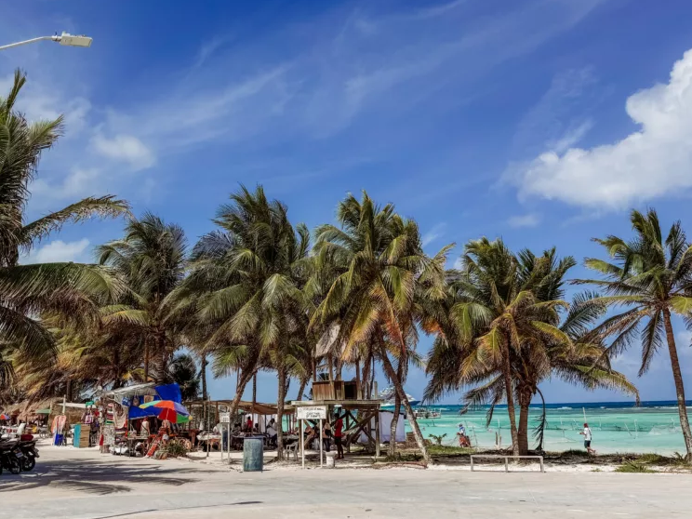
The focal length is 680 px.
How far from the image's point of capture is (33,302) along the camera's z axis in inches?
628

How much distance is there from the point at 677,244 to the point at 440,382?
1115 centimetres

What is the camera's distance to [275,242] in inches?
1081

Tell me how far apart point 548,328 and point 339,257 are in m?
7.69

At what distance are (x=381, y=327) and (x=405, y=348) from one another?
1460mm

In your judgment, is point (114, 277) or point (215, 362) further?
point (215, 362)

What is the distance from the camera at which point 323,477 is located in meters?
19.1

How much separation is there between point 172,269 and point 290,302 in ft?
38.5

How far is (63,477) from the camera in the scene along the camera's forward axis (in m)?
17.6

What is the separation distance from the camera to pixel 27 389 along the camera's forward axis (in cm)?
4795

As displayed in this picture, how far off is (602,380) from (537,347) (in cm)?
368

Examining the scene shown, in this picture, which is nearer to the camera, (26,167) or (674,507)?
(674,507)

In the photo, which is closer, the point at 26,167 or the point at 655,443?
the point at 26,167

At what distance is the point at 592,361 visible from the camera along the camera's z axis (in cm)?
2807

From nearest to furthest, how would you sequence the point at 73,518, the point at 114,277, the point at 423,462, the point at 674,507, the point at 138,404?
the point at 73,518, the point at 674,507, the point at 114,277, the point at 423,462, the point at 138,404

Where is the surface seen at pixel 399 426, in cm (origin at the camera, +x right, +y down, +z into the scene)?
(317, 1000, 4110)

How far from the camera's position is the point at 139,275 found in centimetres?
3418

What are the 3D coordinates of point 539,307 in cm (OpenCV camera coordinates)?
(716, 177, 2567)

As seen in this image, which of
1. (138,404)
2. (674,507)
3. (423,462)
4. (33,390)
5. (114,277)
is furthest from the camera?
(33,390)

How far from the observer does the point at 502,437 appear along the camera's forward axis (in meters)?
58.5

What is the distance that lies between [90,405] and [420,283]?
69.0 feet

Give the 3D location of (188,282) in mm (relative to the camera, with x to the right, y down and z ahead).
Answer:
(-6457, 938, 27452)

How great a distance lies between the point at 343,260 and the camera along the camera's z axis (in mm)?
24874
